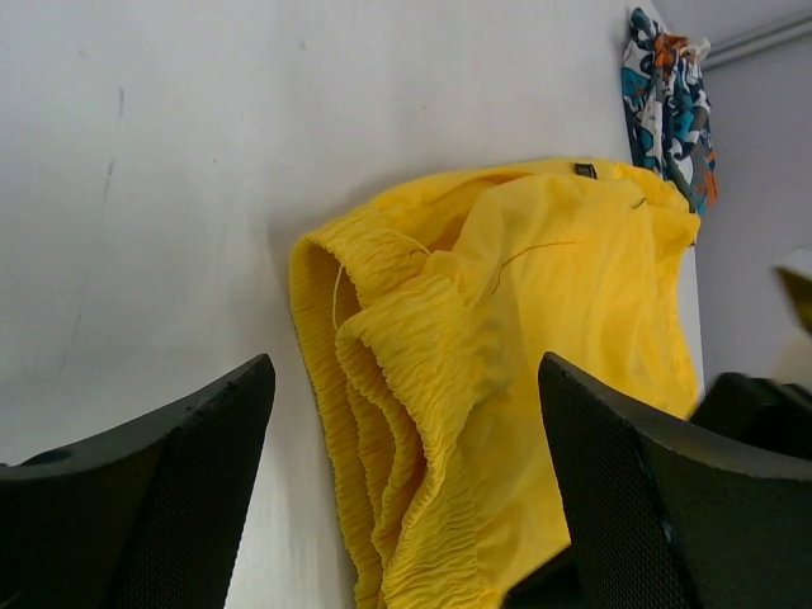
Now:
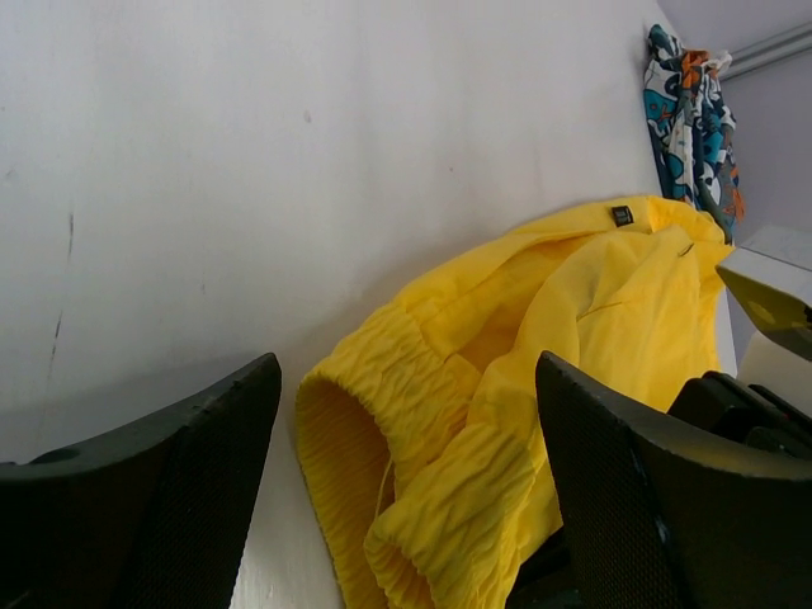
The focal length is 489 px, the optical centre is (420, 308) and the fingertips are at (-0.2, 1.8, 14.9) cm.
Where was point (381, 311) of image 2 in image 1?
[358, 208]
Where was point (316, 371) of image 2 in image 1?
[304, 236]
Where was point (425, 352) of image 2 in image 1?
[392, 241]
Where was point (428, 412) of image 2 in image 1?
[389, 278]
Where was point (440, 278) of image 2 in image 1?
[408, 190]
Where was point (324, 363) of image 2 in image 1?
[310, 233]
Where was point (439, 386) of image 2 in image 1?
[401, 266]
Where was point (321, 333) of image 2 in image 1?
[311, 220]
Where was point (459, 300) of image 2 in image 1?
[423, 208]
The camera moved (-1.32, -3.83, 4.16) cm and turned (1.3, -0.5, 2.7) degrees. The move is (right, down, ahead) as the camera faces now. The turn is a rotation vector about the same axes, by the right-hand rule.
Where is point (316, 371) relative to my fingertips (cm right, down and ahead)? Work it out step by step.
Same point in image 1: (304, 236)
Lens distortion: small
Corrected for the turn = (304, 236) rotated by (-1.3, 0.5, -2.7) degrees = (306, 253)
Shift in y = 253 - 371 = -118 px
Pixels from centre = 253 - 308 = -55 px
Depth = (focal length * move down - pixels from centre * move ahead) / shift = (489 * (-3.83) - (-55) * 4.16) / (-118) = (-1872.87 - (-228.8)) / (-118) = -1644.07 / (-118) = 13.9 cm
Right of the camera = (x - centre x) * depth / focal length = (316 - 420) * 13.9 / 489 = -3.0 cm
Down from the camera = (y - centre y) * depth / focal length = (371 - 308) * 13.9 / 489 = 1.8 cm
Offset = (right, down, depth) - fingertips = (-3.0, 1.8, 13.9) - (-0.2, 1.8, 14.9) = (-2.8, 0.0, -1.0) cm
Would closing now pinch that exact spot? maybe
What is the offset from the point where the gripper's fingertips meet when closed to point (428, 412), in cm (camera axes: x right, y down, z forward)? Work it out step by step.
Same point in image 1: (389, 278)
Lens distortion: small
Corrected for the turn = (389, 278) rotated by (-1.3, 0.5, -2.7) degrees = (392, 291)
Shift in y = 291 - 412 = -121 px
Pixels from centre = 291 - 308 = -17 px
Depth = (focal length * move down - pixels from centre * move ahead) / shift = (489 * (-3.83) - (-17) * 4.16) / (-121) = (-1872.87 - (-70.72)) / (-121) = -1802.15 / (-121) = 14.9 cm
Right of the camera = (x - centre x) * depth / focal length = (428 - 420) * 14.9 / 489 = 0.2 cm
Down from the camera = (y - centre y) * depth / focal length = (412 - 308) * 14.9 / 489 = 3.2 cm
Offset = (right, down, depth) - fingertips = (0.2, 3.2, 14.9) - (-0.2, 1.8, 14.9) = (0.4, 1.4, 0.0) cm
Would closing now pinch that exact spot? yes
